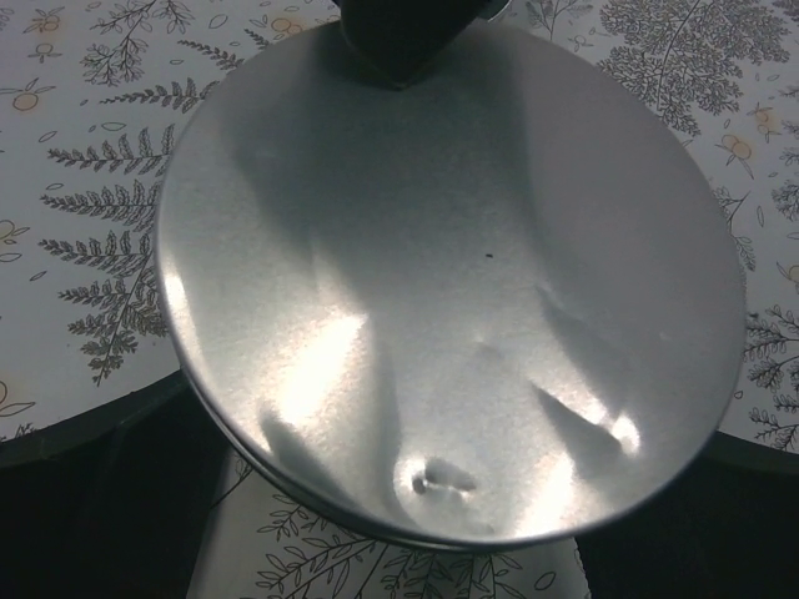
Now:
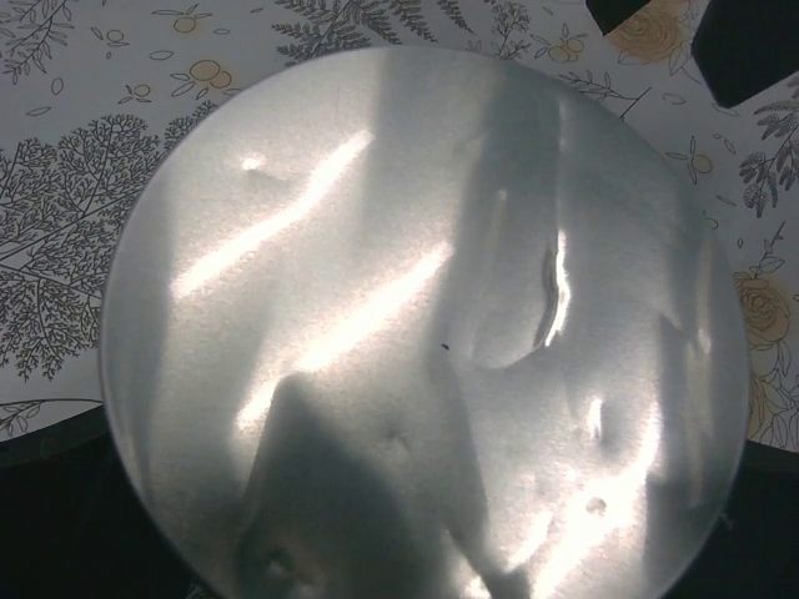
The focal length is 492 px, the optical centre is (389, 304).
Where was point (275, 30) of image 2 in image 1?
[64, 300]
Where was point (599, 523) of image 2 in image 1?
moved
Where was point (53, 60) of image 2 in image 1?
out of view
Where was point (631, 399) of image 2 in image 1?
moved
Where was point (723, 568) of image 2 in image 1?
on the gripper
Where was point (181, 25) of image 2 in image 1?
out of view
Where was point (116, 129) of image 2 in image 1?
out of view
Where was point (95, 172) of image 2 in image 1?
out of view
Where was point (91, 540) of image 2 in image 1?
on the gripper
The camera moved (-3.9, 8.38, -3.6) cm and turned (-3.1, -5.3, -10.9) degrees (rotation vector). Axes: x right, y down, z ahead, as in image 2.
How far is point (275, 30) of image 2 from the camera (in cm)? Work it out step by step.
Same point in image 1: (64, 300)
Lens distortion: small
Corrected for the turn = (64, 300) rotated by (3.1, 5.3, 10.9) degrees = (133, 220)
Parallax in y = 220 - 30 = 190 px
Pixels from centre = 220 - 304 = -84 px
Depth = (focal length * move down - pixels from centre * move ahead) / parallax = (492 * 8.38 - (-84) * (-3.6)) / 190 = (4122.96 - 302.4) / 190 = 3820.56 / 190 = 20.1 cm
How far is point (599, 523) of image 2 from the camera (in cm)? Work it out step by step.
Same point in image 1: it moved, so can't triangulate
Estimated depth: about 5.3 cm
